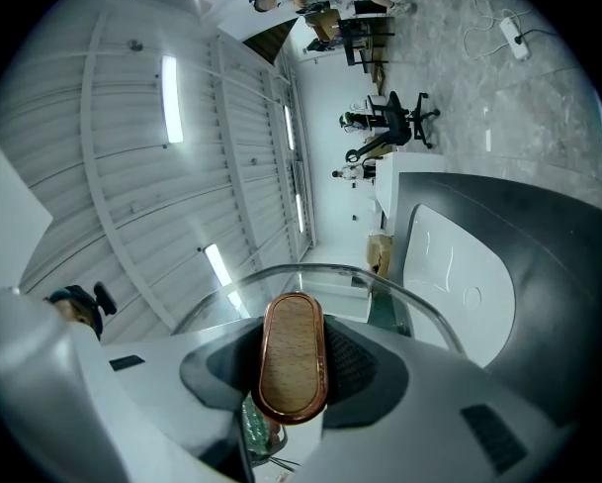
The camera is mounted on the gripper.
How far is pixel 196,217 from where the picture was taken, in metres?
1.806 m
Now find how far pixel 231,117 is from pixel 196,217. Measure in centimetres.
199.1 cm
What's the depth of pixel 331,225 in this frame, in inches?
215.5 in
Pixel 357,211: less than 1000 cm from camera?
yes
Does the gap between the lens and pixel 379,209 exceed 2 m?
yes
